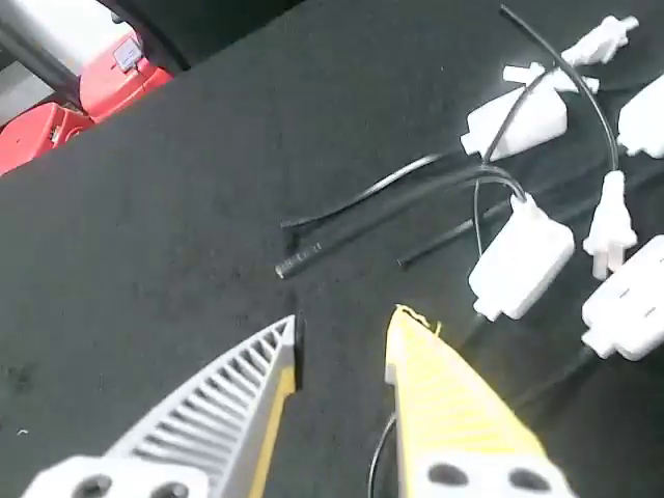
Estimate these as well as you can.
From where the picture was taken, the spot at (273,275) is about 32 cm away.
The scene depth at the spot at (569,142) is 26 cm.
The estimated depth of the spot at (450,417) from the camera is 9 cm.
The estimated depth of the spot at (229,436) from the camera is 9 cm.
Going straight from the spot at (229,436) to the spot at (450,417) covers 4 cm.
Between the spot at (619,353) and the spot at (271,156), the nearer to the camera turns out to be the spot at (619,353).
